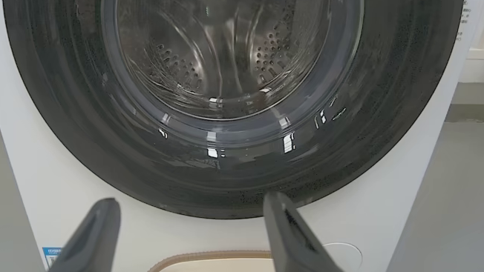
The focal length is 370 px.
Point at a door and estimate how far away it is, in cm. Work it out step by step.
Pixel: (396, 68)
Edge pixels: (12, 50), (451, 50)
Size in the image = 451 - 12 = 439 px
Actual size ≈ 48.0 cm
Depth = focal length × actual size / size in the image = 370 × 48.0 / 439 = 40.5 cm
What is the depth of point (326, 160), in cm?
47.2
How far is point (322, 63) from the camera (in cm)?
47.1
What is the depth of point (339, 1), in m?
0.426
